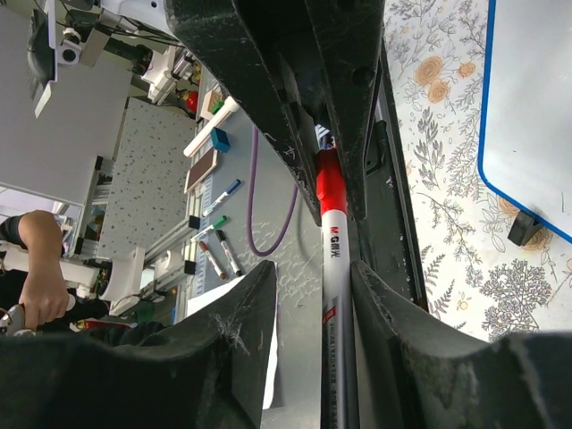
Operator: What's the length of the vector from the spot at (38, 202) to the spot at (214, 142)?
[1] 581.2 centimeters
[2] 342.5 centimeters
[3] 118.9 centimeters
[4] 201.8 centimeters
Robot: [4]
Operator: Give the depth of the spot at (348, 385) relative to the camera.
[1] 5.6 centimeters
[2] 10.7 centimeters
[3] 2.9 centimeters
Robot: [2]
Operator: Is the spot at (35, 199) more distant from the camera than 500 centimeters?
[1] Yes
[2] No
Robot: [2]
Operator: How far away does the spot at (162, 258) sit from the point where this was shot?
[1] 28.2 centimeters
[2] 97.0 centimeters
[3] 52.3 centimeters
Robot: [2]
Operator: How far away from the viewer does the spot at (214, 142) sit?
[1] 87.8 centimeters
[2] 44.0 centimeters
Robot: [1]
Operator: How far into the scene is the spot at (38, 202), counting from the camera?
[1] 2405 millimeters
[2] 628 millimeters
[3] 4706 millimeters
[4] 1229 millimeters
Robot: [1]
